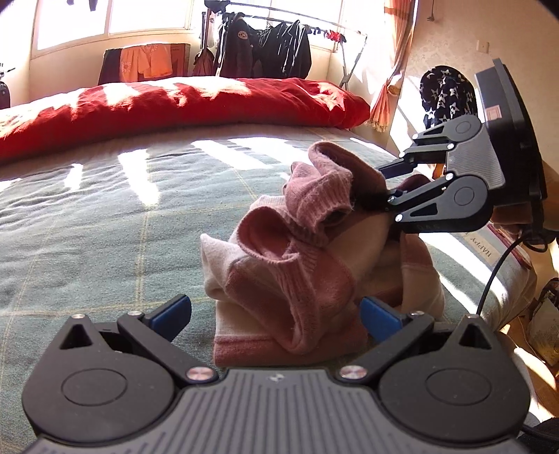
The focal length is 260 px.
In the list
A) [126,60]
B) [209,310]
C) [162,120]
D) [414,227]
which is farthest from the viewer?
[126,60]

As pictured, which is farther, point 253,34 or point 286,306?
point 253,34

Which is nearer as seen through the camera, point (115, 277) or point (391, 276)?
point (391, 276)

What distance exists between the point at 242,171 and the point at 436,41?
188.0 centimetres

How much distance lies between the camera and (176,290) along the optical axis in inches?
9.23

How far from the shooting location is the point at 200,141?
2.029 feet

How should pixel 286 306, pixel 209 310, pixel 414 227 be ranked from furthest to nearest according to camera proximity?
pixel 209 310, pixel 414 227, pixel 286 306

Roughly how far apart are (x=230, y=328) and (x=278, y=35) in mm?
2360

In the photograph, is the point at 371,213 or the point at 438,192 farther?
the point at 371,213

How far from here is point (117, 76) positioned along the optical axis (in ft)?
4.186

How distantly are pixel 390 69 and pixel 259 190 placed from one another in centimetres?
201.3

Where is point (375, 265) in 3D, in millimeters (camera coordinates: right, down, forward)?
(81, 24, 203)

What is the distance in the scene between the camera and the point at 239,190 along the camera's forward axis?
41.2cm

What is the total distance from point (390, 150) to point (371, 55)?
0.971 meters

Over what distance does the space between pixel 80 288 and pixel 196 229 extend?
160 millimetres

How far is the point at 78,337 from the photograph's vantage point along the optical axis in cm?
6.9

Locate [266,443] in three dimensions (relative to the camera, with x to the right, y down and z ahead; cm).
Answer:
(-0.2, 4.0, 3.8)

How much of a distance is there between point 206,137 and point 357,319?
2.047ft

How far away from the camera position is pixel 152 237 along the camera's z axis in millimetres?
291

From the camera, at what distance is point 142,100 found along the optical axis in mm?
611

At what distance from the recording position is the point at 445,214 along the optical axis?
165 mm

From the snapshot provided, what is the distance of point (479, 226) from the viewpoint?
149mm

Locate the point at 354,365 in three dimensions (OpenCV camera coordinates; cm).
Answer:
(2.1, 3.6, 6.3)
